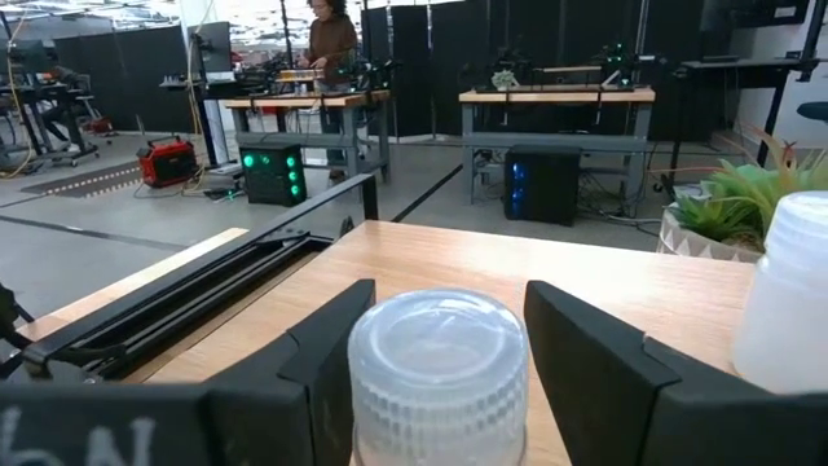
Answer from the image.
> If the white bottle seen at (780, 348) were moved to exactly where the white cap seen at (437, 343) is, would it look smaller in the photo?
no
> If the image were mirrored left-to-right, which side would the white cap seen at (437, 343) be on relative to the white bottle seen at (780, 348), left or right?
right
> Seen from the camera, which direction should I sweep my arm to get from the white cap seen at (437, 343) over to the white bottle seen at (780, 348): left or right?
right
